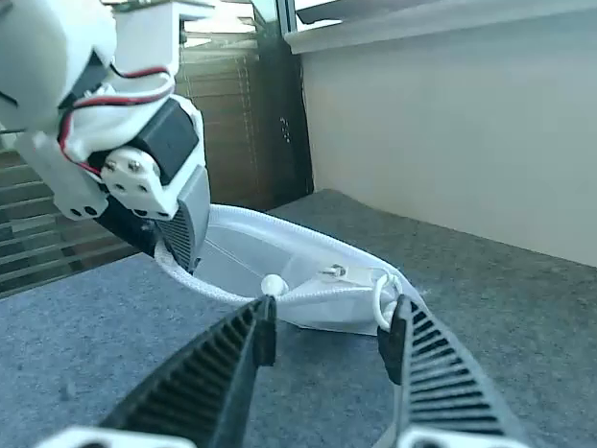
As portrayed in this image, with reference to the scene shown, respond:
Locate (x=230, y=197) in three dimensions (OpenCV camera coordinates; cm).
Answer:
(-11.3, -4.5, 72.8)

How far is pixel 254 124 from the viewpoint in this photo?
0.720m

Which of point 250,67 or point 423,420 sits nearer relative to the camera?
point 423,420

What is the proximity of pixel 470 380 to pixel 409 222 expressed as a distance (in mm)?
521

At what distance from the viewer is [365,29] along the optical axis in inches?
21.64

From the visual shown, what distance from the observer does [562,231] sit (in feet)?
1.480

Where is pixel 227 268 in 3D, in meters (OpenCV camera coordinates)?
(-0.046, 0.029, 0.280)

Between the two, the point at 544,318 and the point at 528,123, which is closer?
the point at 544,318

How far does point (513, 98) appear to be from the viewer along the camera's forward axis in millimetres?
448

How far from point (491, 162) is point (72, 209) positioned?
0.438m

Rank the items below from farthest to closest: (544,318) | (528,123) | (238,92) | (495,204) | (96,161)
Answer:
(238,92), (495,204), (528,123), (544,318), (96,161)

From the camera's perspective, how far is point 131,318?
0.433 metres

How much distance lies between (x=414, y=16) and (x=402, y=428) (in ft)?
1.625

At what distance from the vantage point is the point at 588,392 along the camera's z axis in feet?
0.909

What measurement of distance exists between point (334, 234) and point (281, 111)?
0.272 m

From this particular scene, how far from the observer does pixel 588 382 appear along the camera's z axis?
285 millimetres

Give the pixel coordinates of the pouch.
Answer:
[277, 269]

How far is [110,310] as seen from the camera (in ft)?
1.485
